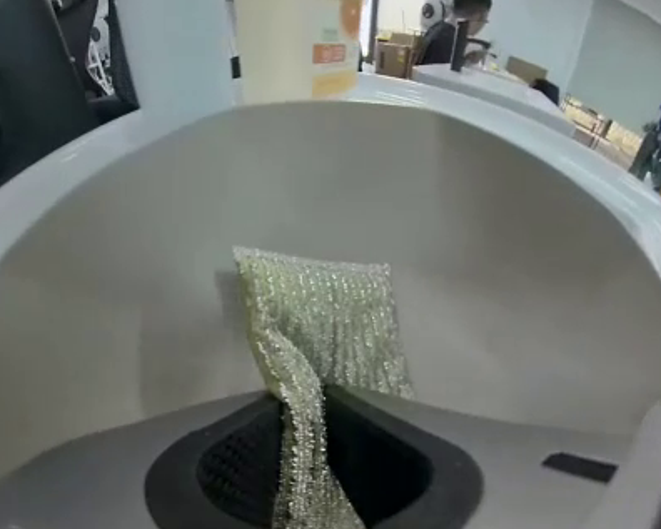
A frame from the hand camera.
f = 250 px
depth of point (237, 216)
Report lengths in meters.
~0.121 m
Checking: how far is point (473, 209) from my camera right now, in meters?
~0.143 m
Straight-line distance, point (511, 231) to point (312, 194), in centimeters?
~12.0 cm
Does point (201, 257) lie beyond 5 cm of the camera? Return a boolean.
true
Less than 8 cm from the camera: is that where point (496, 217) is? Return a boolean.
false
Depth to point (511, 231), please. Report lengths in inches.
~5.3 in
